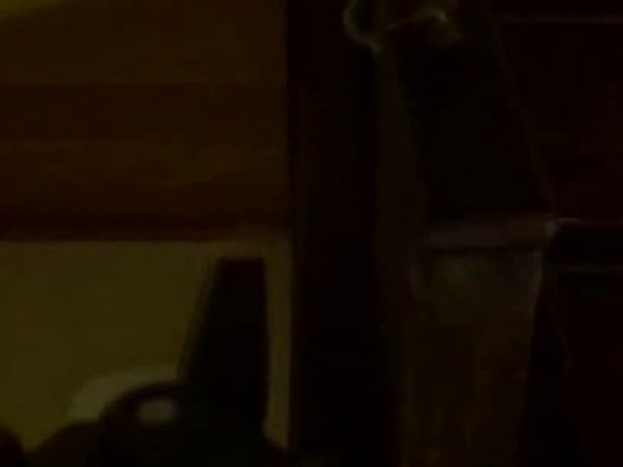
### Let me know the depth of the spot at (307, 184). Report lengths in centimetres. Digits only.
32.7

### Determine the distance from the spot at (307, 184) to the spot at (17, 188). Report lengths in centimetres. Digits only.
81.8

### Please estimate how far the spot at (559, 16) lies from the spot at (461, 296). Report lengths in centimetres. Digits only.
27.1

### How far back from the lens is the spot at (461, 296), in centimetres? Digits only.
15.7

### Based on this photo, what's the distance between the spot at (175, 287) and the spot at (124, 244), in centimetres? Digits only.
8.1

